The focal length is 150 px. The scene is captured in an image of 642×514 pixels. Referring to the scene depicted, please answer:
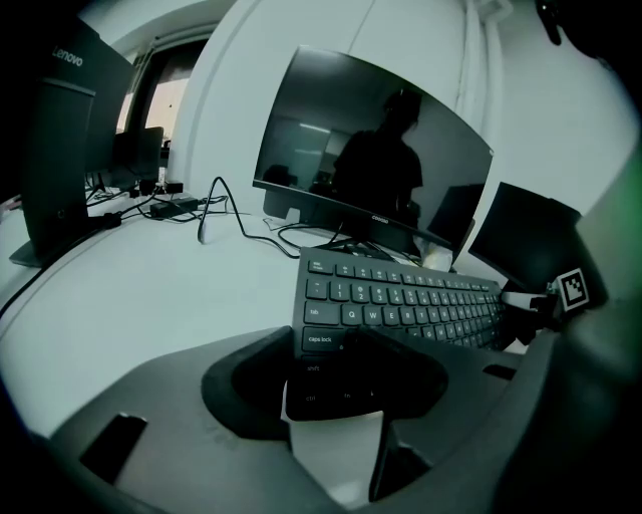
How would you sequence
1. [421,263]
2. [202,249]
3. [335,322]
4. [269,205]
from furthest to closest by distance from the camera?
[421,263] → [269,205] → [202,249] → [335,322]

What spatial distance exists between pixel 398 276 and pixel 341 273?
0.160 ft

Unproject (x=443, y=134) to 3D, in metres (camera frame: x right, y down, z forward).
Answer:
(0.299, -0.305, 0.257)

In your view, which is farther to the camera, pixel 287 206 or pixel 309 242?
pixel 287 206

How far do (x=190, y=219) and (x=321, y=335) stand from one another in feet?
1.307

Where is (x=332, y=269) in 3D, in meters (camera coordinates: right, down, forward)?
(0.006, 0.011, 0.116)

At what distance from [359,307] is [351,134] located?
0.338 meters

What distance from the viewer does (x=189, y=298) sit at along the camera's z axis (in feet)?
0.439

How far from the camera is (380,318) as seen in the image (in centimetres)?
10.3

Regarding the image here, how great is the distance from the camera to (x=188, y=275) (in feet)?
0.525

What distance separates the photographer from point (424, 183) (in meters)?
0.316

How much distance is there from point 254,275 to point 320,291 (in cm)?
14.3

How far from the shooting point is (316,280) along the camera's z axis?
0.111 m

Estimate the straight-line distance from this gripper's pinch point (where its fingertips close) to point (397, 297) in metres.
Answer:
0.054

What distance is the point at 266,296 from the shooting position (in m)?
0.183

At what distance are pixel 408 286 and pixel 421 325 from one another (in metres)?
0.035

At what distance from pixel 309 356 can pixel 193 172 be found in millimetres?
700

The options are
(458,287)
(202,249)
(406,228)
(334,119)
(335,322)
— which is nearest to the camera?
(335,322)

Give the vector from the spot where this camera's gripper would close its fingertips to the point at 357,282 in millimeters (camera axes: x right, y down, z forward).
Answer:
(18, -32, 5)

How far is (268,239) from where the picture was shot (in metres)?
0.295

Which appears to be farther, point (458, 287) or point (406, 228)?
point (406, 228)

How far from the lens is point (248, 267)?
0.727 feet

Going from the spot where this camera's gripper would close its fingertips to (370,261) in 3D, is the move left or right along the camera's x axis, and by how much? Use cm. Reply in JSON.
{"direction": "right", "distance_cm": 3.1}

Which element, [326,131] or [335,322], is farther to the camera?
[326,131]

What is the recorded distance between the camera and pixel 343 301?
10.8 centimetres

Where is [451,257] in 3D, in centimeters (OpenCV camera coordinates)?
(42.8, 0.7, 42.0)
